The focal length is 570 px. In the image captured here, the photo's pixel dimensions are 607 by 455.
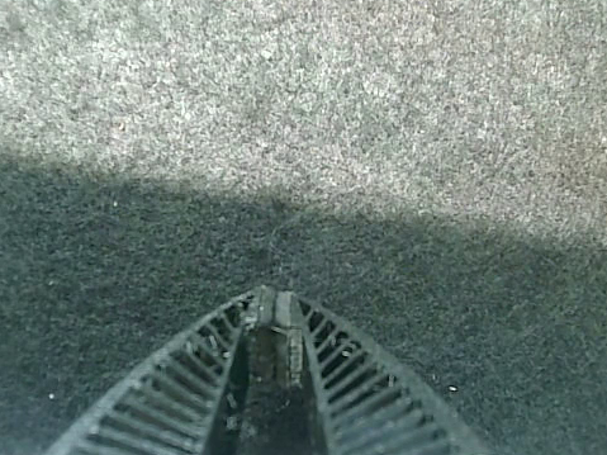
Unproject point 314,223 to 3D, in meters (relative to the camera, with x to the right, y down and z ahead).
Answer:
(0.003, -0.001, 0.148)

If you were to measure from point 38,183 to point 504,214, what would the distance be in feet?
0.398

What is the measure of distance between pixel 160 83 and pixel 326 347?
0.281 feet

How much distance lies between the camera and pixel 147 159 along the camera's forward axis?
0.496 feet

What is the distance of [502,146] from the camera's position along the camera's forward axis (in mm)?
151

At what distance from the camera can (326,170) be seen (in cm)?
15.0

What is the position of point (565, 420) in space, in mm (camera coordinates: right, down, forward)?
(65, 48, 141)

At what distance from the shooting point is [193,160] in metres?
0.151

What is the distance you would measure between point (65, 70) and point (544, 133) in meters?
0.129

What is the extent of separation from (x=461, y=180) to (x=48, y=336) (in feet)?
0.369

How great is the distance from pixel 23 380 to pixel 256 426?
5.9 cm

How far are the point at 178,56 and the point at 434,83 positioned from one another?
0.228 feet

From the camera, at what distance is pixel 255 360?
4.94 inches

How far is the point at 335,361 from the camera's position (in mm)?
111

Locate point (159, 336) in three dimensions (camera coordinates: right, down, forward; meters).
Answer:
(-0.036, 0.027, 0.144)

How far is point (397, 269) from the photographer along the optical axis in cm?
14.7

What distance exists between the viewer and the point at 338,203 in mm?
149

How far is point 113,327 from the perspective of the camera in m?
0.145
